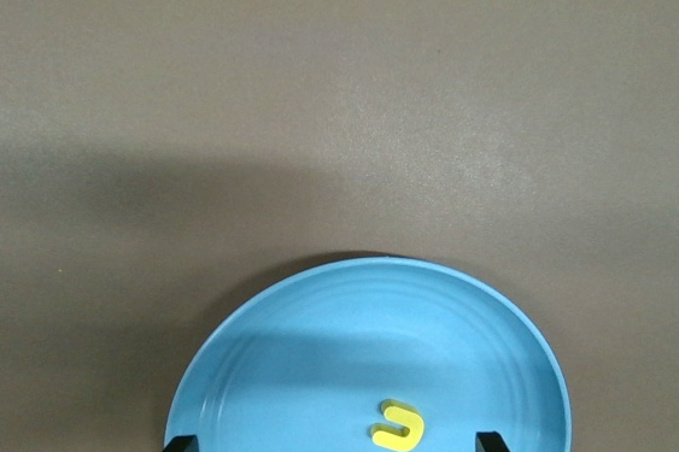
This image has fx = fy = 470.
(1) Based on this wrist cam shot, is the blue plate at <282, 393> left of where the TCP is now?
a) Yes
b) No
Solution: a) Yes
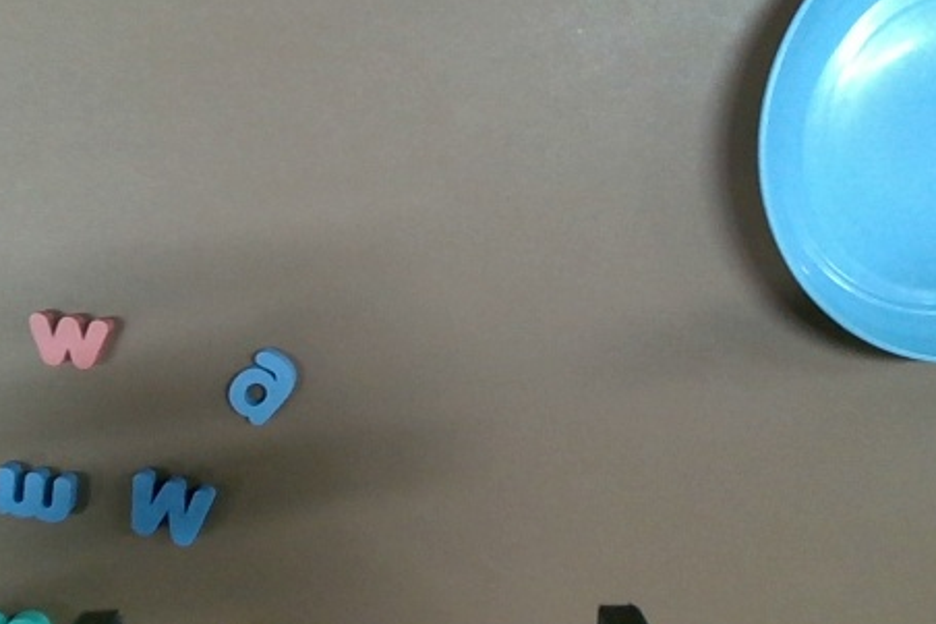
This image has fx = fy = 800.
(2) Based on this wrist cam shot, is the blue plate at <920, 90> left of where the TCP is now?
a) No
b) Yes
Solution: a) No
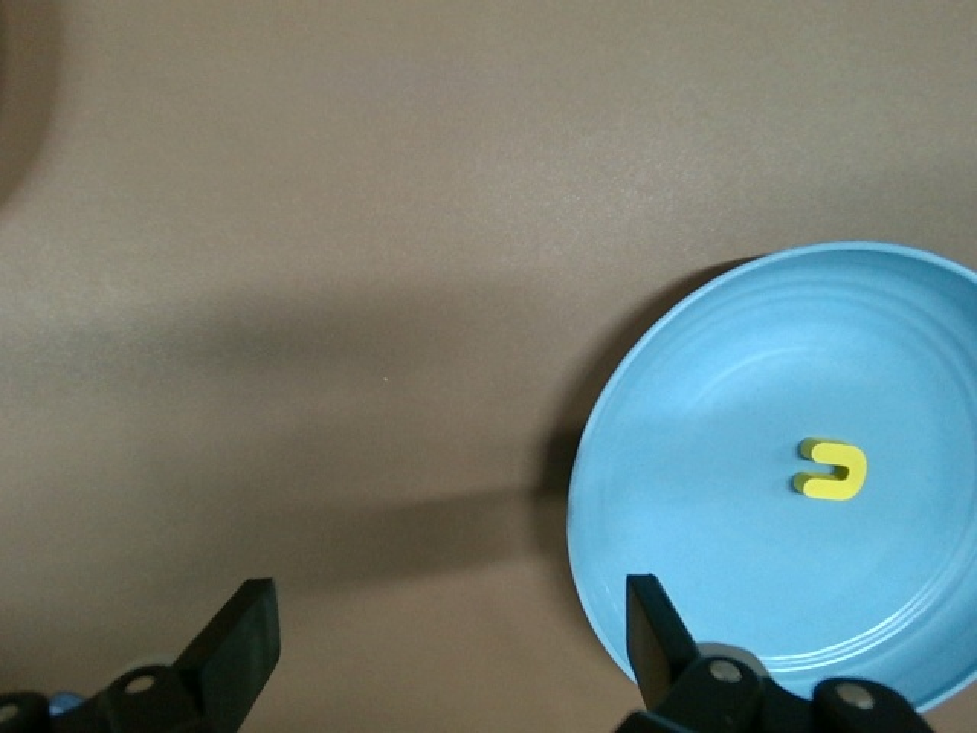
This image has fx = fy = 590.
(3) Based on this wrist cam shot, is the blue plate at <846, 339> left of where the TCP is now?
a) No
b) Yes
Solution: a) No
